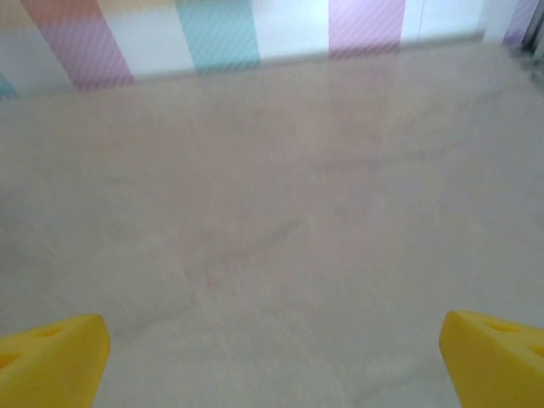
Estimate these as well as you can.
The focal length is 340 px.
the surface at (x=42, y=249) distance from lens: 28 centimeters.
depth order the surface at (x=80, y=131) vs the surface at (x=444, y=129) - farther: The surface at (x=80, y=131).
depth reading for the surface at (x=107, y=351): 10 centimeters.
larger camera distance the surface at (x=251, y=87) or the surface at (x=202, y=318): The surface at (x=251, y=87).
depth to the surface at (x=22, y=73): 45 centimeters.
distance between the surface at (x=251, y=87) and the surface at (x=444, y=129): 22 centimeters.
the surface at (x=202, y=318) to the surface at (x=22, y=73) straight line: 44 centimeters.
